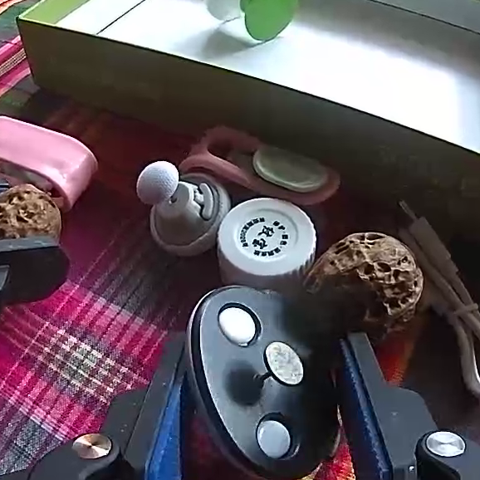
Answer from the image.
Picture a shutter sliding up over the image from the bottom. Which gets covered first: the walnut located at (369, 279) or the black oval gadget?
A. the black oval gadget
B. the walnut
A
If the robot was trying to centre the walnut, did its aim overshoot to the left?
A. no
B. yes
B
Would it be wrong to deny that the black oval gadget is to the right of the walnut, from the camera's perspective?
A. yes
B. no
B
